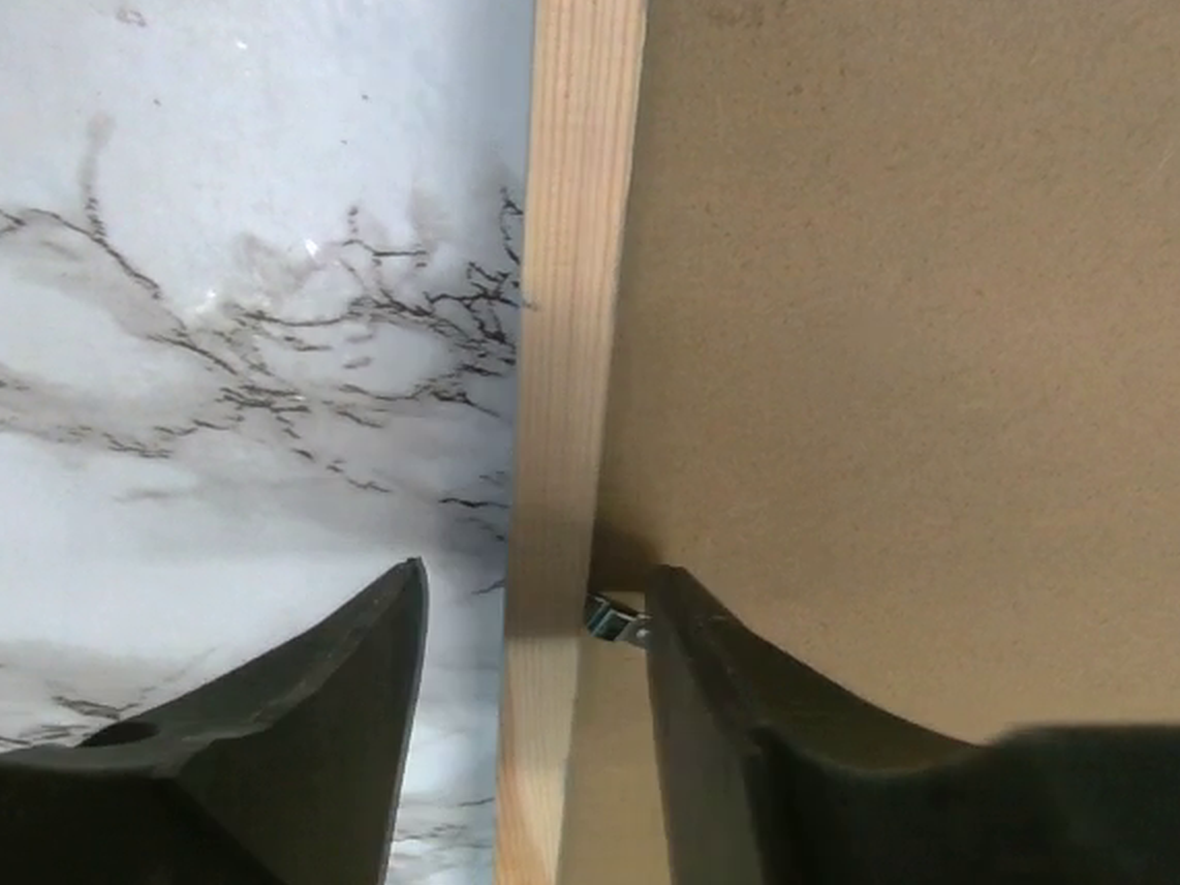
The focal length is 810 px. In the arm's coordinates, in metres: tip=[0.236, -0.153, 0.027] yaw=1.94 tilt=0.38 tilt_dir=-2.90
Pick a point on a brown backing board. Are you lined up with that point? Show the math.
Brown backing board: at (922, 402)
Where the gripper would land: (541, 579)
Gap right in the image ≈ 0.071 m
Gap up in the image ≈ 0.031 m
Image right, in the arm's axes = (cos(yaw), sin(yaw)) = (cos(1.94), sin(1.94)) = (-0.361, 0.933)
Image up, in the arm's axes = (-sin(yaw), cos(yaw)) = (-0.933, -0.361)
Move = gap right · image right + gap up · image up = 0.071 · (-0.361, 0.933) + 0.031 · (-0.933, -0.361) = (-0.055, 0.055) m
Target = tip + move = (0.236, -0.153) + (-0.055, 0.055) = (0.181, -0.098) m
Length of the move = √((-0.055)² + 0.055²) = 0.078 m
Lined up (within 0.02 m)? 0.078 ≥ 0.02, so no
